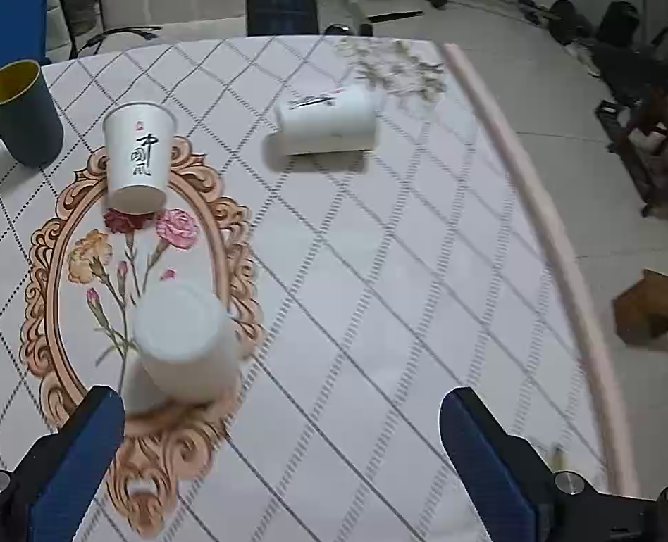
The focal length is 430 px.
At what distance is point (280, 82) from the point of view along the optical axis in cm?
48.5

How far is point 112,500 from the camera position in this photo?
0.261 m

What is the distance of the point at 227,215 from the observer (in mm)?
388

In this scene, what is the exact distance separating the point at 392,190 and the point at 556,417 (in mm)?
275

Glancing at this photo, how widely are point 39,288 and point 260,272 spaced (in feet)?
0.669

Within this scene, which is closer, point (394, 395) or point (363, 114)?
point (394, 395)

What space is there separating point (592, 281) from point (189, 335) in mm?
1519

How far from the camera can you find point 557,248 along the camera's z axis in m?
0.438

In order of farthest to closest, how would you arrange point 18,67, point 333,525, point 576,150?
point 576,150 → point 18,67 → point 333,525

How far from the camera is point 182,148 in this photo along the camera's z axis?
418mm

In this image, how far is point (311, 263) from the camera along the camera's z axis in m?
0.381

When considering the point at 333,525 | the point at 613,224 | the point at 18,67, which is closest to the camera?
the point at 333,525

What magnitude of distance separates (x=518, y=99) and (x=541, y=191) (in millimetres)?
1623

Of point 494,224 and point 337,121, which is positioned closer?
point 337,121

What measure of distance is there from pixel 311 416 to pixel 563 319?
0.272 metres

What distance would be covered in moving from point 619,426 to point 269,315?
370 millimetres

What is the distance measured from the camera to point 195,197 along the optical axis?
39.3 cm

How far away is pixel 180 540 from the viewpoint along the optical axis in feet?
0.846

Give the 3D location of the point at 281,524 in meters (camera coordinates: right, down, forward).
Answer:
(-0.033, 0.186, 0.278)

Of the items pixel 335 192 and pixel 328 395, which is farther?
pixel 335 192

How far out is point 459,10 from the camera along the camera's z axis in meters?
2.164

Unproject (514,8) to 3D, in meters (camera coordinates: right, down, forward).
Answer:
(1.249, -1.709, 2.308)

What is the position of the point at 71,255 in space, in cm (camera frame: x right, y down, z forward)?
(-23.7, -1.5, 34.3)
